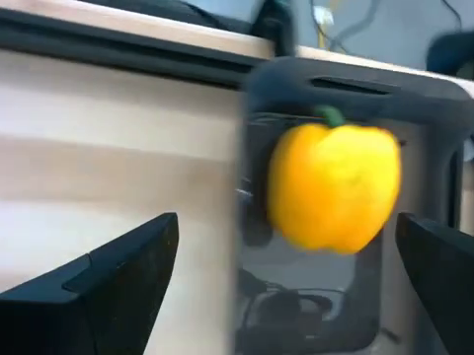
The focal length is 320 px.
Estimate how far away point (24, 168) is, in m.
0.205
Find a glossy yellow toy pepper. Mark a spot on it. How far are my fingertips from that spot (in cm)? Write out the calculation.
Where the fingertips would meet: pixel (296, 233), depth ≈ 10.9 cm
Glossy yellow toy pepper: pixel (333, 182), depth ≈ 16.9 cm
Ahead = object depth - fingertip depth = 16.9 - 10.9 = 6.0 cm
Right of the fingertips ≈ 2.5 cm
Down from the fingertips ≈ -1.6 cm
Straight-line distance = √(ahead² + right² + down²) = √(6.0² + 2.5² + (-1.6)²) = 6.7 cm
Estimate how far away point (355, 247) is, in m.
0.184
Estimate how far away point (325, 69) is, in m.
0.176
